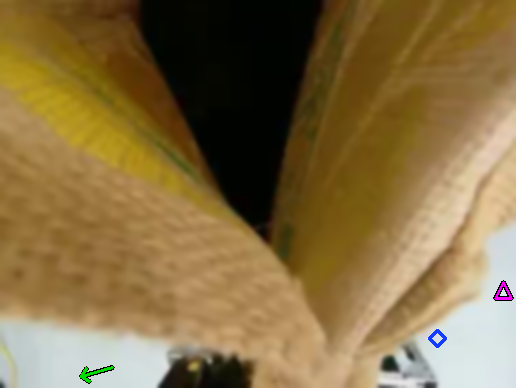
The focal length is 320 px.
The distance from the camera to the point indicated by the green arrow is 1.369 m.
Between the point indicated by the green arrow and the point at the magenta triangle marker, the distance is 1.744 m.
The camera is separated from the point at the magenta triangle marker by 1.074 m.
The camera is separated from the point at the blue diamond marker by 1.132 m.
